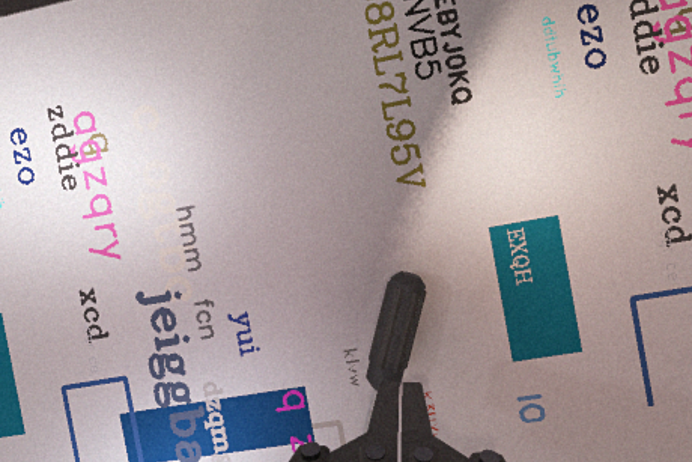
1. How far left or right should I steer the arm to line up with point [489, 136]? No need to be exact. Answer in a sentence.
The lateral shift required before the jaws line up with point [489, 136] is 34 millimeters right.
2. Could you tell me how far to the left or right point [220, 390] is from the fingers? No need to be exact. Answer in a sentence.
Centering the tool tip on point [220, 390] calls for a sideways translation of 77 millimeters left.
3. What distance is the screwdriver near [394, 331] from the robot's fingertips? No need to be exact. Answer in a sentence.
Right now, the screwdriver near [394, 331] is 30 millimeters from the gripper tips.
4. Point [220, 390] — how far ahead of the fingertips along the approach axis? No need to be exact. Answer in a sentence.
Point [220, 390] lies ahead of the gripper tips, along the gripper axis, by 39 millimeters.
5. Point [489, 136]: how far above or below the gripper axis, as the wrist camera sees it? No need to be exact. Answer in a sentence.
Viewed through the wrist-mounted camera, point [489, 136] is displaced vertically from the gripper's boresight by 85 millimeters up.
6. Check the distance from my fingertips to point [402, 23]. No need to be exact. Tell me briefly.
Distance from the fingertips to point [402, 23]: 143 millimeters.
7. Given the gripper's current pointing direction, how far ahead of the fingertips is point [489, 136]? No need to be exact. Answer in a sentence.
Only counting the approach direction, point [489, 136] is forward of the fingertip plane by 53 millimeters.
